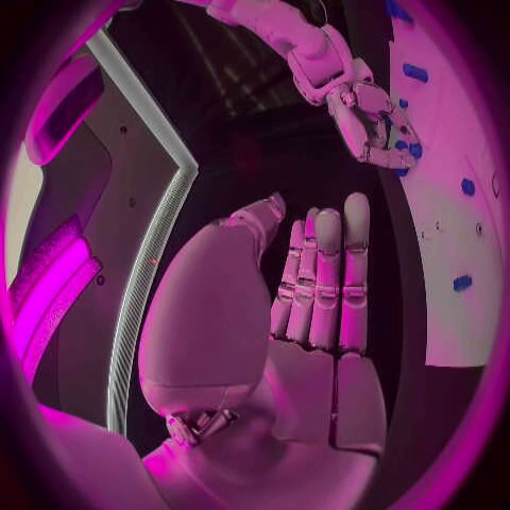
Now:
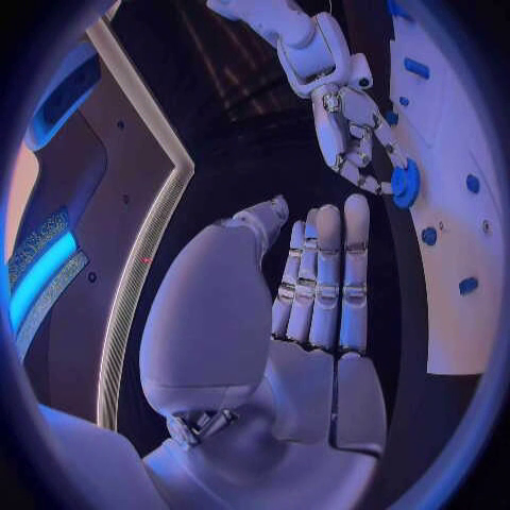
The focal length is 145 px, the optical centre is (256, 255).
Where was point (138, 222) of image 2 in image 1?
[145, 224]
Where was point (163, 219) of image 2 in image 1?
[169, 219]
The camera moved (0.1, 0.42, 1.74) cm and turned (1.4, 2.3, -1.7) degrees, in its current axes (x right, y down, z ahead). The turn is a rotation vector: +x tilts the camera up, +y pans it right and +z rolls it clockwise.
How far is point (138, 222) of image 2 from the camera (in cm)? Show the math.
In image 1: (145, 224)
Lens distortion: too large to triangulate
Depth ≈ 115.6 cm
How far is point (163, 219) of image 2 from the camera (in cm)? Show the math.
In image 1: (169, 219)
Lens distortion: too large to triangulate
Depth ≈ 137.5 cm
